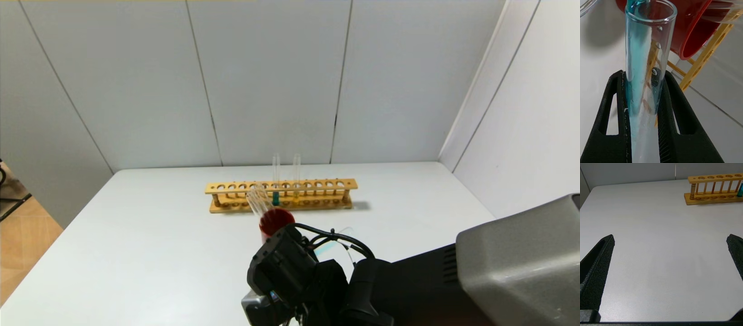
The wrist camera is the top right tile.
In this image, the depth of the spot at (x=681, y=21) is roughly 0.151 m.
When the spot at (x=687, y=69) and the spot at (x=593, y=87) are compared by distance to the camera, the closer is the spot at (x=593, y=87).
The photo places the spot at (x=705, y=115) at a depth of 0.551 m.
Along the camera's viewing axis, the spot at (x=580, y=148) is 0.387 m out.
